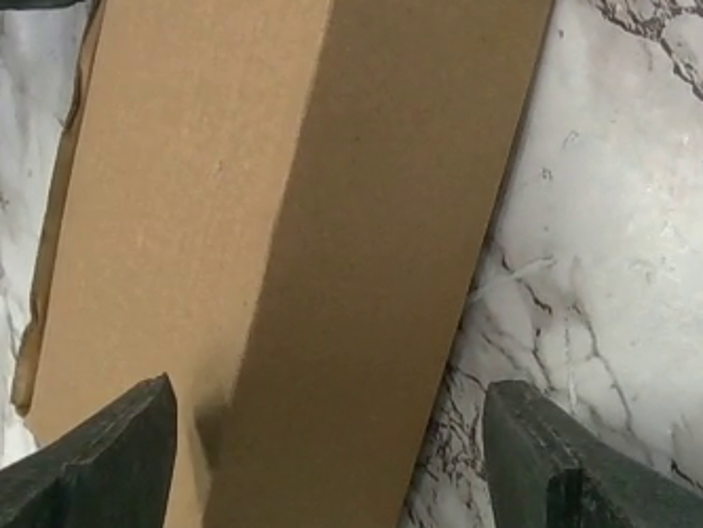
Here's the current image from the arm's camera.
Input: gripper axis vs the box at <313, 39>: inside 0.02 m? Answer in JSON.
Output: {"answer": false}
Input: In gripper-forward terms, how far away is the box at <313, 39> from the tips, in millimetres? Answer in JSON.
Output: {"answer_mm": 37}
